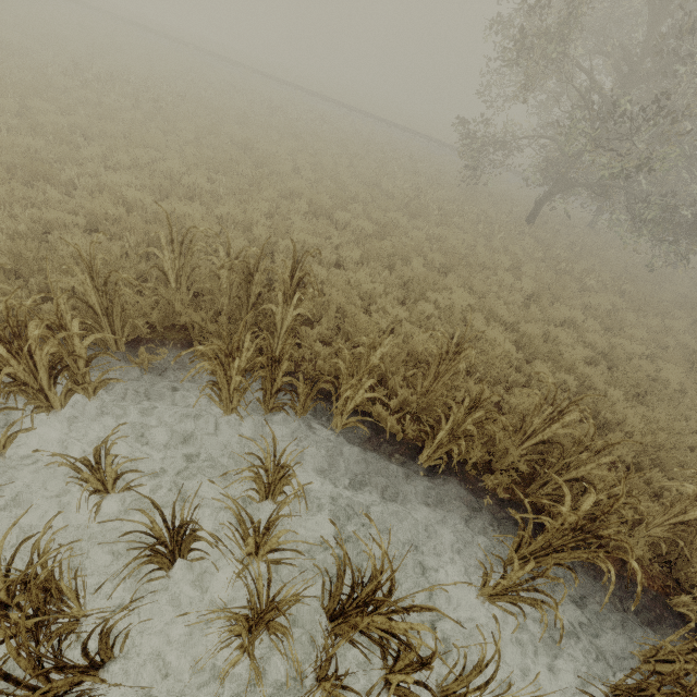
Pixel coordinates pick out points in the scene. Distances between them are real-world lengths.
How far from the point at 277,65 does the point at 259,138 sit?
3478 centimetres

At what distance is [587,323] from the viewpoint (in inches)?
394

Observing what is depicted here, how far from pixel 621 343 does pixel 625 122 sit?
21.9 feet

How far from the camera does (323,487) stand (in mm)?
4547

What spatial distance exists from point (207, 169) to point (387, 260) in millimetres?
6186

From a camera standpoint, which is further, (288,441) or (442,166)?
(442,166)

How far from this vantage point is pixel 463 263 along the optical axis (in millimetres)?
10820

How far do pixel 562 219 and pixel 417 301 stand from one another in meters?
16.7

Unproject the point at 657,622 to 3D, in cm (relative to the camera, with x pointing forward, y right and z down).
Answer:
(434, 384, 341)

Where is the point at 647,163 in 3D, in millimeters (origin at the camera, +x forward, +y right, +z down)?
(10125, 8685, -5363)

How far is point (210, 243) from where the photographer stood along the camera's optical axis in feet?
23.0

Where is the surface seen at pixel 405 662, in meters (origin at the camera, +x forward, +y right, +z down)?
(2.83, 0.46, 2.56)

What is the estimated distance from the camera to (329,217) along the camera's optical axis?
1118 centimetres

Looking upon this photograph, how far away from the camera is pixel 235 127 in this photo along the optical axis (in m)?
13.6

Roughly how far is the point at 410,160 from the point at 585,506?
65.0ft

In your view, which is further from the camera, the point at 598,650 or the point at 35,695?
the point at 598,650

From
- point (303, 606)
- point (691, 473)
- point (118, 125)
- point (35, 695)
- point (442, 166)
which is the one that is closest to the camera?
point (35, 695)

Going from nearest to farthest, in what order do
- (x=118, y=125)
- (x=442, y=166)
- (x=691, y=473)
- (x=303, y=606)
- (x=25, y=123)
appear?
(x=303, y=606)
(x=691, y=473)
(x=25, y=123)
(x=118, y=125)
(x=442, y=166)

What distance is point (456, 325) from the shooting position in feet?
25.3

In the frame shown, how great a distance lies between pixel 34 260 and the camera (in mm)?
5035

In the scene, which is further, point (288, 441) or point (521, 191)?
point (521, 191)

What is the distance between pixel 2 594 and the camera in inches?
105
